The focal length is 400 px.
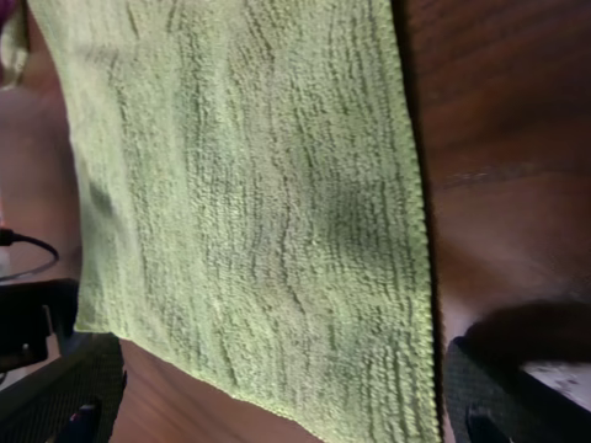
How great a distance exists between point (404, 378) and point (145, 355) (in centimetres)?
20.3

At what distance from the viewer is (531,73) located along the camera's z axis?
0.077 metres

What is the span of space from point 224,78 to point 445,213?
97 millimetres

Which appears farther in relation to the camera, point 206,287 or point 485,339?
point 206,287

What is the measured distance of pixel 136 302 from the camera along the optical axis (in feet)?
0.810

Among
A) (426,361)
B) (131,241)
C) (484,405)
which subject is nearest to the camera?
(484,405)

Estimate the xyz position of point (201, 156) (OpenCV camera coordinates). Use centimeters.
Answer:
(-4.0, -2.7, 16.7)

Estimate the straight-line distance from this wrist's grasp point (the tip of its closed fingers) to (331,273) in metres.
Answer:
0.034

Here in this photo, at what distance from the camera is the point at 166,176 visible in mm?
192

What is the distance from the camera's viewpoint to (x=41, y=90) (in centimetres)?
40.8

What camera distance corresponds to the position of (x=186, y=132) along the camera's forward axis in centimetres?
17.3

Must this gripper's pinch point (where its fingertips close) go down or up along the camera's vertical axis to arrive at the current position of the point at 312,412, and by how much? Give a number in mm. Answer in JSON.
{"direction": "down", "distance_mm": 29}

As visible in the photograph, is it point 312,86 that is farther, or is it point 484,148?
point 312,86

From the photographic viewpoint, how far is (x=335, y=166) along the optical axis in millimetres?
117

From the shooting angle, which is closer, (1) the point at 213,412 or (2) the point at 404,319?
(2) the point at 404,319

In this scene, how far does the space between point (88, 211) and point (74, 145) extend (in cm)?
5.7

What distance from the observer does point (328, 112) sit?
114 millimetres

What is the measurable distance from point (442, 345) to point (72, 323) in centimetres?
32.5

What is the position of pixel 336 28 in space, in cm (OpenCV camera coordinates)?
(1.1, -5.1, 10.6)

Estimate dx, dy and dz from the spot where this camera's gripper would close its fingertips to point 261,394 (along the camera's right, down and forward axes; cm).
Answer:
(-1.0, 3.3, 6.0)

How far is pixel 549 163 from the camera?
0.076 m

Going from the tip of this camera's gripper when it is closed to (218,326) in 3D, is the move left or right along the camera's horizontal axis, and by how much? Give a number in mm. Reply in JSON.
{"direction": "left", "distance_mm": 30}

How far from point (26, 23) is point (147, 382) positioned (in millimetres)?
424

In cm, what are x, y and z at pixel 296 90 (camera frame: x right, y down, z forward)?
(0.0, -4.0, 12.0)

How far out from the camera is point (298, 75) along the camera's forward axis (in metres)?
0.119

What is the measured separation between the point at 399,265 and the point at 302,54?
2.64 inches

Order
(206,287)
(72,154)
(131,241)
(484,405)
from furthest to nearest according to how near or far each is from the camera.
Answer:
(72,154), (131,241), (206,287), (484,405)
